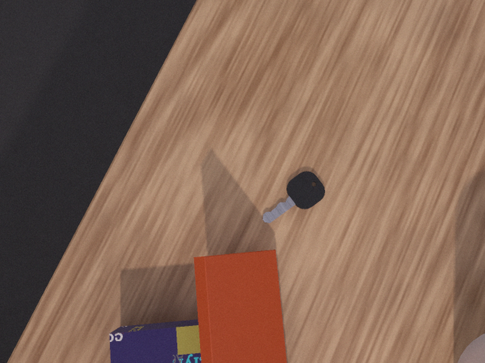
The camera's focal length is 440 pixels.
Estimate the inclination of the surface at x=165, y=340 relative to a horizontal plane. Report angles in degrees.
0

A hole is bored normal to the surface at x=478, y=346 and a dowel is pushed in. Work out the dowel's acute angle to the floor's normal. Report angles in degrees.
90

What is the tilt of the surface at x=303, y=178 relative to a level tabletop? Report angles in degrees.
0

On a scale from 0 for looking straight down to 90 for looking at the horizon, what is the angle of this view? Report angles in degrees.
9

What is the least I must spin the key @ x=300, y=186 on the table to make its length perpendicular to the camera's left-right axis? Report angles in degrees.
53

